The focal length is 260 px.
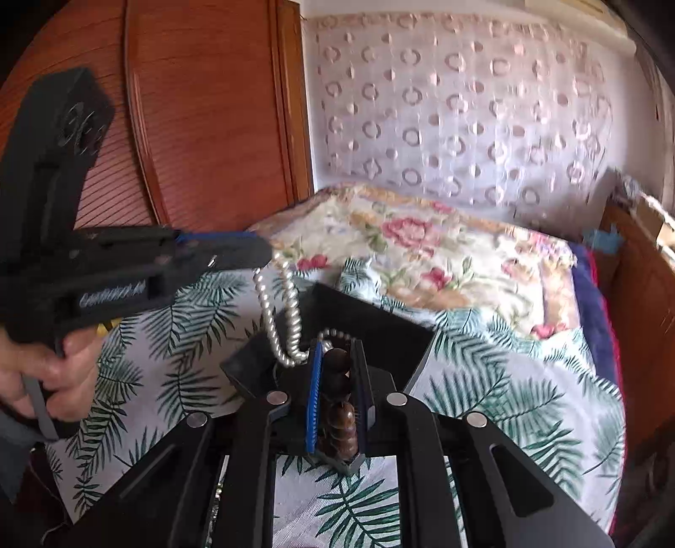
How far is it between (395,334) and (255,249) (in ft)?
0.466

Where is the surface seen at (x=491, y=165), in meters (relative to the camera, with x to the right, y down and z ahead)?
(1.094, -0.839, 1.451)

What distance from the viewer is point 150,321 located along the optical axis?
0.306m

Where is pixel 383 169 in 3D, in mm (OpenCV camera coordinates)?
(378, -920, 1909)

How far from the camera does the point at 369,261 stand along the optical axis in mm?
841

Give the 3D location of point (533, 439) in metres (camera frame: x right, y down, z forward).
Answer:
(0.180, 0.141, 0.153)

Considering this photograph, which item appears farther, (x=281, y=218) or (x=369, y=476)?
(x=281, y=218)

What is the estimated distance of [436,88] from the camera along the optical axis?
4.307 ft

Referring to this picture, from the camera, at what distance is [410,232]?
1.019 m

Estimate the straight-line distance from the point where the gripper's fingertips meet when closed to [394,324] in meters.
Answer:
0.101

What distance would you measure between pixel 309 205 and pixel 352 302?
3.400ft

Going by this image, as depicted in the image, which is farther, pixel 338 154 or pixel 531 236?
pixel 338 154

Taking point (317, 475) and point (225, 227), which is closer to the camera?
point (317, 475)

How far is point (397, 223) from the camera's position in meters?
1.084

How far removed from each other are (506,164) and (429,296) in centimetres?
143.4

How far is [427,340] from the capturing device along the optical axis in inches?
7.84

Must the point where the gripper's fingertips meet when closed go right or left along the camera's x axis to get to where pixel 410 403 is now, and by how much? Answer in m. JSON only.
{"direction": "right", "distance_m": 0.023}

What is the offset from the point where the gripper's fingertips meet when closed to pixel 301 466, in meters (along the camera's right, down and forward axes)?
(-0.029, 0.109, 0.041)

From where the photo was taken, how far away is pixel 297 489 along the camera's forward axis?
0.505ft

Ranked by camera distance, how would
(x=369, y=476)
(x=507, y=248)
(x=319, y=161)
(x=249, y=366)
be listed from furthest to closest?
(x=319, y=161), (x=507, y=248), (x=249, y=366), (x=369, y=476)

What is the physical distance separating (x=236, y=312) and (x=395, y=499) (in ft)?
0.900

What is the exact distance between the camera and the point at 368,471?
16.3 centimetres

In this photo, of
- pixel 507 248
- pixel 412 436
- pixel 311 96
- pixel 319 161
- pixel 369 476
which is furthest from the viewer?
pixel 319 161

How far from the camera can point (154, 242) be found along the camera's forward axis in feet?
0.444

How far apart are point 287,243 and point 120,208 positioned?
2.026ft

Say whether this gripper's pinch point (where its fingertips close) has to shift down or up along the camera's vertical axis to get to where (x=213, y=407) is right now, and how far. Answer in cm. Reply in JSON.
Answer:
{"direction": "down", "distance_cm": 8.3}

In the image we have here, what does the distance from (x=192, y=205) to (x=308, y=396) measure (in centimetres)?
97.4
